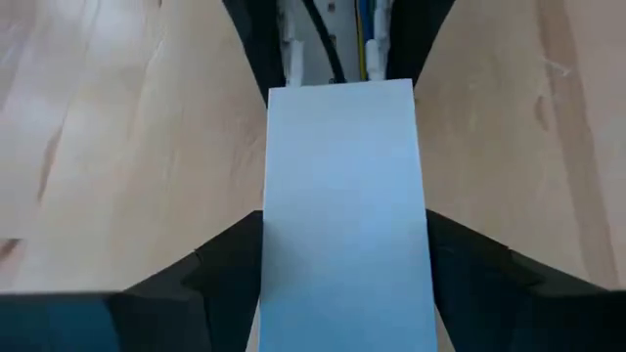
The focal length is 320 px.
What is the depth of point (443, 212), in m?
0.15
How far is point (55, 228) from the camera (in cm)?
16.7
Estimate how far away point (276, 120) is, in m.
0.10
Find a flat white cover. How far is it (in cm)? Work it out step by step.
Pixel: (342, 197)
Edge pixels: (263, 215), (425, 215)
Size in pixels = 425 - 263 = 162 px
True size ≈ 4.6 cm
Distance = focal length × true size / size in pixels = 320 × 4.6 / 162 = 9.1 cm
